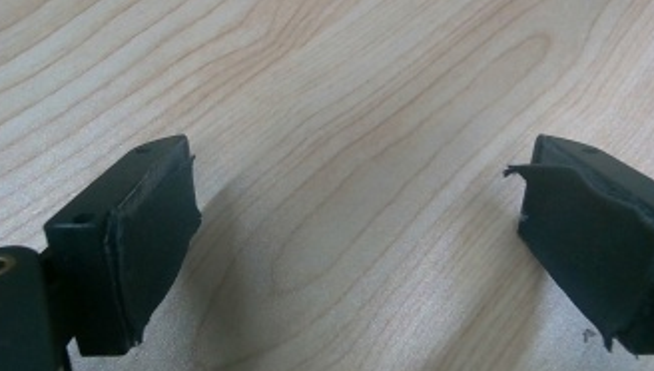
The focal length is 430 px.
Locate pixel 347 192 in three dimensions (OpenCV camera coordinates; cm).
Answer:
(0.5, 0.2, 10.5)

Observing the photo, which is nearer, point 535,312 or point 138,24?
point 535,312

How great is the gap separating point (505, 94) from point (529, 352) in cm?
6.5

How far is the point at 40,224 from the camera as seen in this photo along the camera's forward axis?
0.101 metres

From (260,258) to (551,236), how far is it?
6.0 cm

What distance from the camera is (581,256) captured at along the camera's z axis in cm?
7.3

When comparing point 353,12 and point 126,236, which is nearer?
point 126,236

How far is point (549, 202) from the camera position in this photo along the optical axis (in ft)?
0.261

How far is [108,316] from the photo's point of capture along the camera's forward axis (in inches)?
2.60

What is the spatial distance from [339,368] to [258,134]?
58 mm

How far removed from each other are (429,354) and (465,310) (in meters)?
0.012

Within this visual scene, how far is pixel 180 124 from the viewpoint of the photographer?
11.2 centimetres

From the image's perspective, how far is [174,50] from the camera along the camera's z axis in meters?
0.121

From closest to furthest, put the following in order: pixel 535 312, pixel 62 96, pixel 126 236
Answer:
1. pixel 126 236
2. pixel 535 312
3. pixel 62 96

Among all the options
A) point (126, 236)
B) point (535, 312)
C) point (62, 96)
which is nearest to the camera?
point (126, 236)

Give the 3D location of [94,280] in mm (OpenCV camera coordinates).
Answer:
(-34, 14, 64)

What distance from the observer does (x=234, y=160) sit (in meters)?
0.108

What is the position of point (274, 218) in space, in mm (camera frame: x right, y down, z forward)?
(-12, 8, 102)

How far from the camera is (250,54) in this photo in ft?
0.396

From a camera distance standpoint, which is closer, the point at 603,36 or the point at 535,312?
the point at 535,312

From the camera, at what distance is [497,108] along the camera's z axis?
114 millimetres

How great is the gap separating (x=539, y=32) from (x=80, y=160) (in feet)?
0.428
